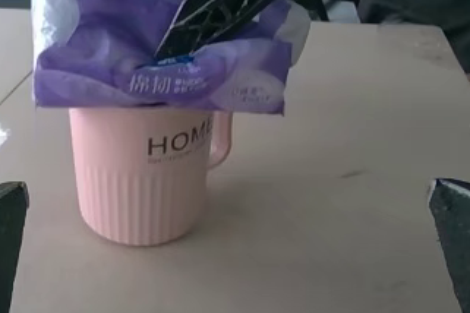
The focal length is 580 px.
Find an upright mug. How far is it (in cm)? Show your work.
Position in the image: (147, 176)
Edge pixels: (74, 178), (206, 176)
Apparent size = √((206 − 74)² + (178 − 176)²) = 132 px
Actual size ≈ 7.2 cm
Depth = focal length × actual size / apparent size = 580 × 7.2 / 132 = 31.6 cm
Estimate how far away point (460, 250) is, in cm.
9.3
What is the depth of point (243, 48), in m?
0.255
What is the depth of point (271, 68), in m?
0.260
